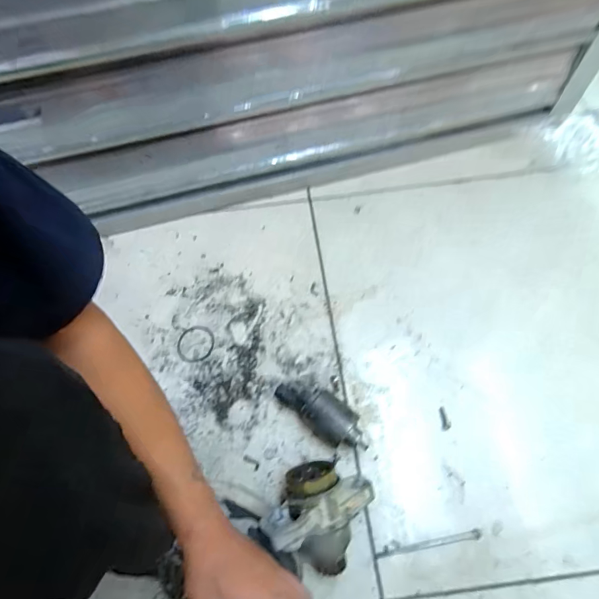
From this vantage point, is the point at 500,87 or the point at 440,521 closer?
the point at 440,521

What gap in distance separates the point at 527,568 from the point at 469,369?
234mm

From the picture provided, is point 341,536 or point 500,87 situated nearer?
point 341,536

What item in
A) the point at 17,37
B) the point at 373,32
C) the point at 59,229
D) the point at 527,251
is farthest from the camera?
the point at 527,251

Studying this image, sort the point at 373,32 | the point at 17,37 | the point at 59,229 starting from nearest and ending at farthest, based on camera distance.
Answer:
the point at 59,229, the point at 17,37, the point at 373,32

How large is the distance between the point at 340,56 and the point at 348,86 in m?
0.052

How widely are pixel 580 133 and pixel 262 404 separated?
0.761 m

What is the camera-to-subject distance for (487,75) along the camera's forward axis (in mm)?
639

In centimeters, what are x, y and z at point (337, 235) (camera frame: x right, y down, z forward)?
(6.8, -11.5, 66.9)

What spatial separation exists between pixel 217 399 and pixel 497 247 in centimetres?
51.4

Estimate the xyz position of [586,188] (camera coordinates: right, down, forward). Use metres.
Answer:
(0.527, -0.203, 0.683)

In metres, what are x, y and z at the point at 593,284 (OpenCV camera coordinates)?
(0.463, -0.023, 0.586)

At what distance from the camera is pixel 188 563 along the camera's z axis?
340mm

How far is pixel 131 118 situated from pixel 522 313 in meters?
0.643

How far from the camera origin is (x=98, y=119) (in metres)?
0.511

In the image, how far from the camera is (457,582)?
0.424 meters

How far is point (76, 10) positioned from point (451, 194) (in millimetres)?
610

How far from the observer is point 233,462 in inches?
19.63

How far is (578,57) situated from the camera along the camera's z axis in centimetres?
64.3

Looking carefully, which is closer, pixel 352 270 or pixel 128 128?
pixel 128 128

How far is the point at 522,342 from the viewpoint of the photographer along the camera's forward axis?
0.544 metres

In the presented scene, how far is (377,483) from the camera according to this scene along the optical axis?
47.5 centimetres

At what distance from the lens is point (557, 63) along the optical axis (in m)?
0.652
